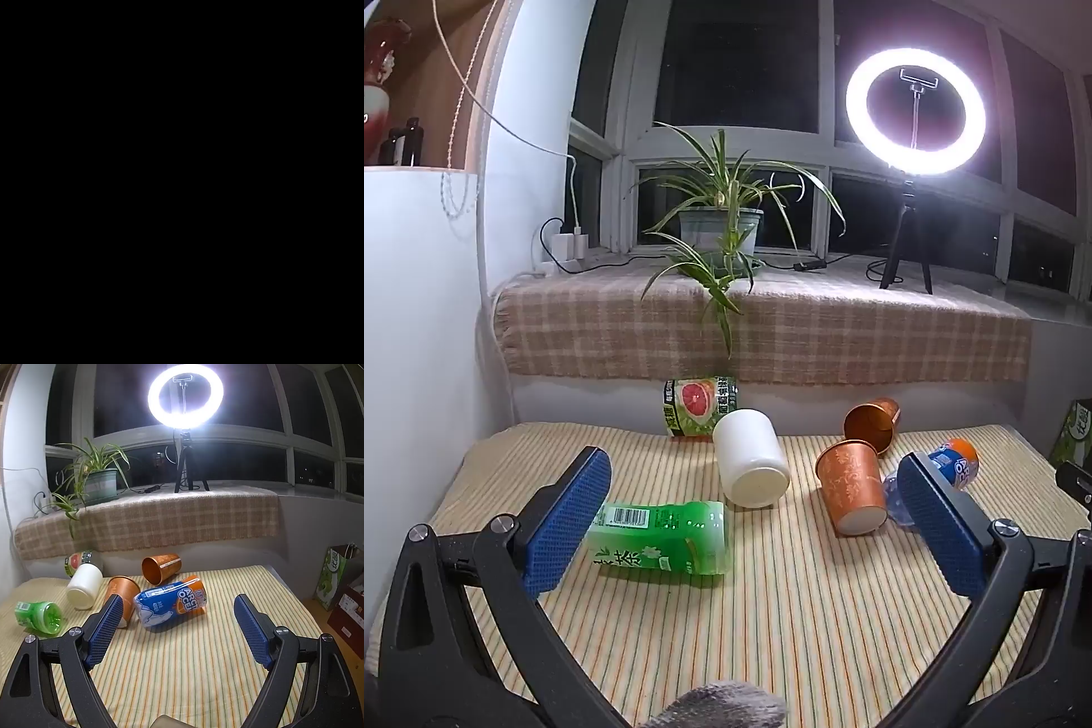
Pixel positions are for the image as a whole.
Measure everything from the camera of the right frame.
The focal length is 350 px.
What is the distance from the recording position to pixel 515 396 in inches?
19.70

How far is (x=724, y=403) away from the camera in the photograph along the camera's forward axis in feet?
1.400

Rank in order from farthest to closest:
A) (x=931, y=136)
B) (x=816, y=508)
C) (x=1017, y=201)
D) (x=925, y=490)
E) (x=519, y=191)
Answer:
(x=1017, y=201) > (x=519, y=191) > (x=931, y=136) > (x=816, y=508) > (x=925, y=490)

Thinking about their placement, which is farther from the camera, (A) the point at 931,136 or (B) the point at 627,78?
(B) the point at 627,78

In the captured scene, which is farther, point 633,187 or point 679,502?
point 633,187

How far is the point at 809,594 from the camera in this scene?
0.239 metres

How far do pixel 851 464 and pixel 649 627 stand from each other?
0.789ft

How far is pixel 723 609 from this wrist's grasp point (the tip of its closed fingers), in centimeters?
19.3

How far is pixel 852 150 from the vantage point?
38.85 inches

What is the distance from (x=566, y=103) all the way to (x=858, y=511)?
0.900m

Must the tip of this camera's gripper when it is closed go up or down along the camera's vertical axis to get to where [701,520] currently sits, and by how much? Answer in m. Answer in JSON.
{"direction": "down", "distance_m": 0.090}

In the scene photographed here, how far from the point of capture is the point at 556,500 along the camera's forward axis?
0.078m

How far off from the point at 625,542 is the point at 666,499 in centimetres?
11.4

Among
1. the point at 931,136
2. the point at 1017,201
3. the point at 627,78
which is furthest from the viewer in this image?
the point at 1017,201

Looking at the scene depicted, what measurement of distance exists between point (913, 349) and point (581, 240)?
642 mm

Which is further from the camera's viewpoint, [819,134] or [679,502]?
[819,134]

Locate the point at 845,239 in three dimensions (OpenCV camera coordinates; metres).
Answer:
(0.420, -0.451, 1.147)

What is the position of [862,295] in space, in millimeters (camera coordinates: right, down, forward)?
(191, -98, 461)

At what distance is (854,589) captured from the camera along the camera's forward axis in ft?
0.780

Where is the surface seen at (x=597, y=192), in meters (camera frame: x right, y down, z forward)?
(-0.448, -0.570, 1.004)

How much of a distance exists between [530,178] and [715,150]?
0.351 metres

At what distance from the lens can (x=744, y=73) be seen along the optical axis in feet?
2.962

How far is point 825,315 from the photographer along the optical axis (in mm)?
448

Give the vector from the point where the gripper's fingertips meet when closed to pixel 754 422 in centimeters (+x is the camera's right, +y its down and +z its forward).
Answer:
(2.0, 3.3, 24.3)

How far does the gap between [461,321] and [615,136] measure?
0.885 metres

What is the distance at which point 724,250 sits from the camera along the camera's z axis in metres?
0.404

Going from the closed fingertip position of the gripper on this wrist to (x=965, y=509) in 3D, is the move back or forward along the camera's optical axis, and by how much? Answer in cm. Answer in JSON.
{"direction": "back", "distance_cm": 6.4}
